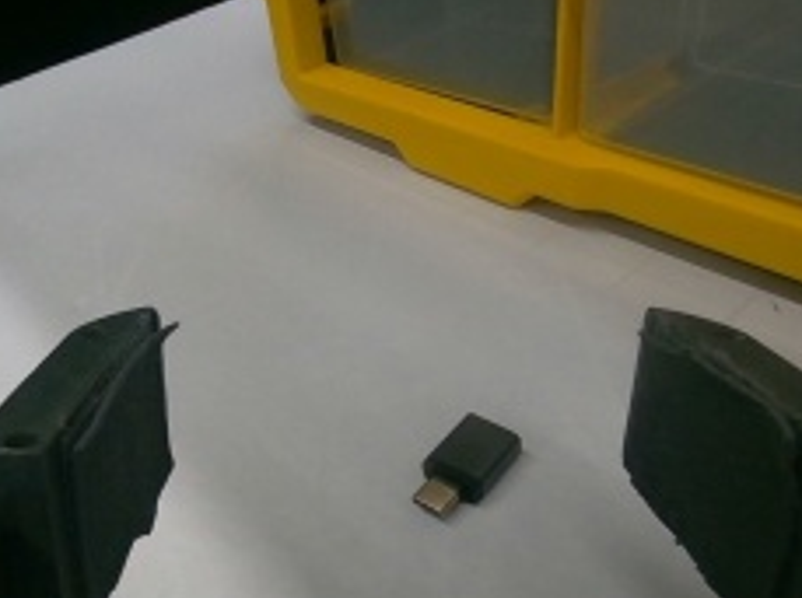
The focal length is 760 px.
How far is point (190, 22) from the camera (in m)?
0.466
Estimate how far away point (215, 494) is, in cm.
17.8
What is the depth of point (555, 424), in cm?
18.0
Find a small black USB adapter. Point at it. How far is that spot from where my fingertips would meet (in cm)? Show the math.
Where the fingertips would meet: pixel (397, 401), depth ≈ 11.2 cm
Small black USB adapter: pixel (471, 456), depth ≈ 16.8 cm
Ahead = object depth − fingertip depth = 16.8 − 11.2 = 5.6 cm
Right of the fingertips ≈ 2.1 cm
Down from the fingertips ≈ 1.6 cm
Distance = √(ahead² + right² + down²) = √(5.6² + 2.1² + 1.6²) = 6.2 cm
